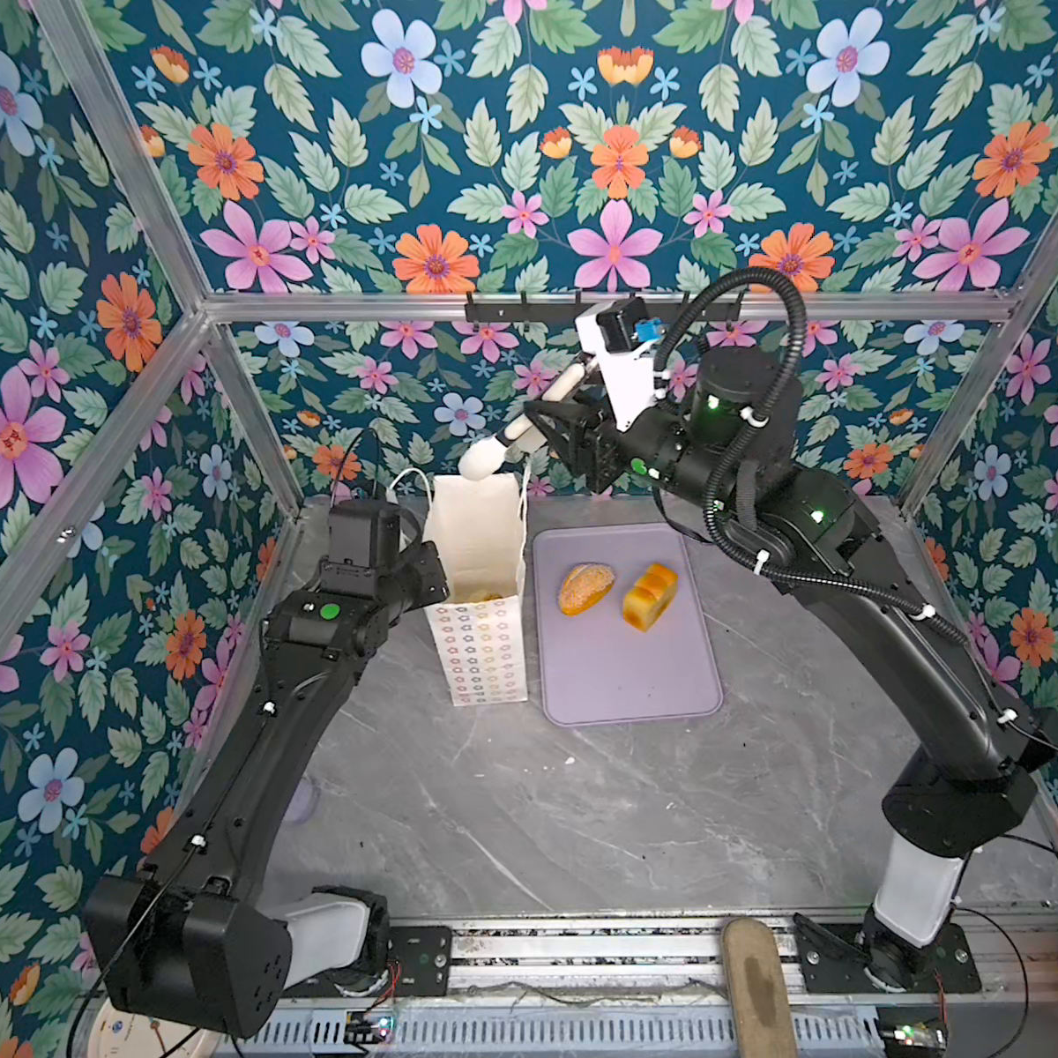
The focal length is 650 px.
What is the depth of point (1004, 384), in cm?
100.6
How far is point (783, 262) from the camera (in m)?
0.913
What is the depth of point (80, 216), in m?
0.744
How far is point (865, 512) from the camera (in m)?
0.464
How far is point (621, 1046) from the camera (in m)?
0.709
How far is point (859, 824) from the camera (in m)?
0.861
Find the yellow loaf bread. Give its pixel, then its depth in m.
(646, 604), 1.001 m
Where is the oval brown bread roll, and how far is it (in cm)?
(583, 586), 103.8 cm
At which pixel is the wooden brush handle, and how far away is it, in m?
(762, 1015), 0.691 m
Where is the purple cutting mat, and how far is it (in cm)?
(593, 666), 99.8 cm
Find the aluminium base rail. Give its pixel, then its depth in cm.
(590, 988), 74.4 cm
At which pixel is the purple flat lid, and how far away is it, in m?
(305, 800), 0.857 m
